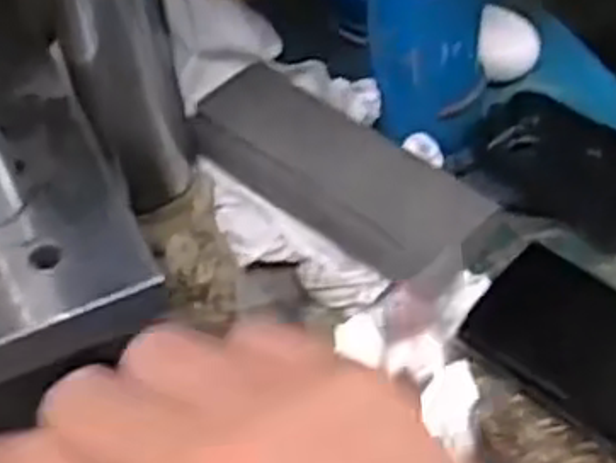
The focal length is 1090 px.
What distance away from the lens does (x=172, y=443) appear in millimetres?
228

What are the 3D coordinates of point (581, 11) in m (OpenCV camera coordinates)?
(0.435, -0.351, 1.756)

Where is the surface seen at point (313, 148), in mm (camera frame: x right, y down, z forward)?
(3, -40, 532)

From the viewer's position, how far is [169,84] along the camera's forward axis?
1.654 feet

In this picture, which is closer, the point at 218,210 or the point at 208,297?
the point at 208,297

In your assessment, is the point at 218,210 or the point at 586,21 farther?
the point at 586,21

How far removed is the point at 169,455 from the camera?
226 mm

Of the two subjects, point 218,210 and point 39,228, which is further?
point 218,210

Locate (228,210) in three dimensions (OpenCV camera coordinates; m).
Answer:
(-0.039, -0.010, 0.540)

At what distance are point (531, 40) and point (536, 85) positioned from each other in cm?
2.7

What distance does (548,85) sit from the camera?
2.040 ft

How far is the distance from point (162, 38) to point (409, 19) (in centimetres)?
11.8

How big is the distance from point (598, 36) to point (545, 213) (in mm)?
1275

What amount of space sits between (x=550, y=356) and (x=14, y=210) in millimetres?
463

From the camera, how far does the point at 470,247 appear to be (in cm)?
50.7

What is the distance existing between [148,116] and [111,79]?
29mm

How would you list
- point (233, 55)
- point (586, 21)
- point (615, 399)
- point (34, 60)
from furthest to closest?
point (586, 21)
point (615, 399)
point (233, 55)
point (34, 60)

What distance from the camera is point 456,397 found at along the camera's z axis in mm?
283

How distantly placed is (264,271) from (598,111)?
0.21m

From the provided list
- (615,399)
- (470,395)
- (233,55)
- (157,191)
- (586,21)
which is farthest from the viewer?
(586,21)

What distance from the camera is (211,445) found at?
225 millimetres

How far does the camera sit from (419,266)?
1.623 ft

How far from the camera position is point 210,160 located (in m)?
0.55
